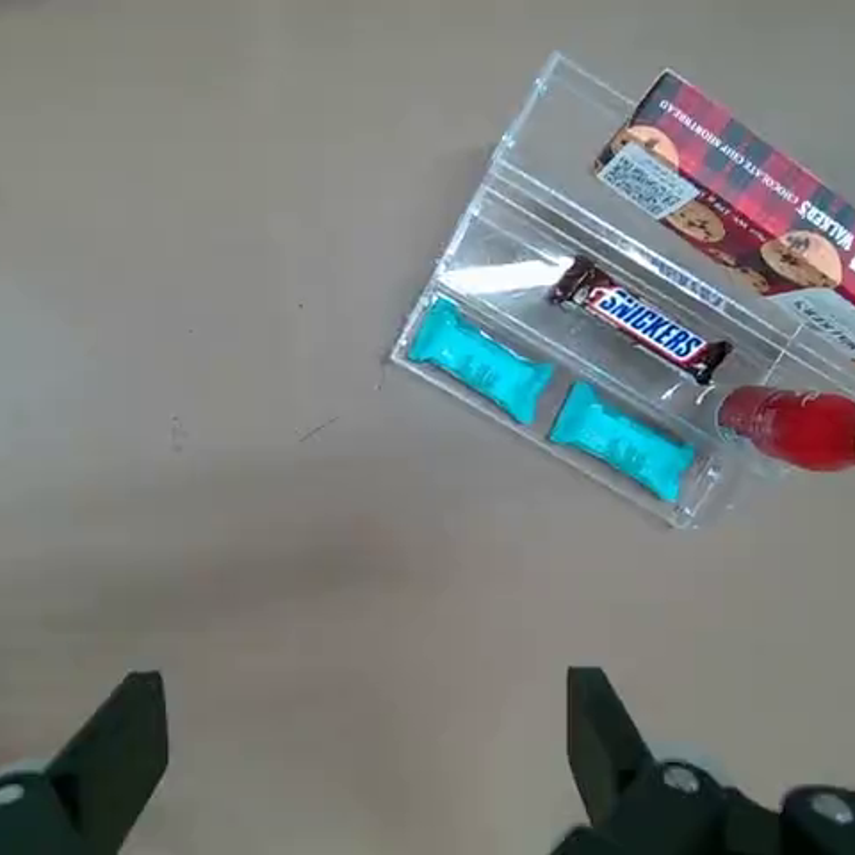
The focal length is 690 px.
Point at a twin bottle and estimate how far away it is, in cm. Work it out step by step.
Pixel: (827, 433)
Edges: (821, 470), (829, 392)
Apparent size = √((829 − 821)² + (470 − 392)²) = 78 px
Physical size ≈ 5.0 cm
Depth = focal length × physical size / apparent size = 690 × 5.0 / 78 = 44.2 cm
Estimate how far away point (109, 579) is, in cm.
65.1
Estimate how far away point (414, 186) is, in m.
0.610
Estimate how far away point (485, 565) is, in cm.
64.6
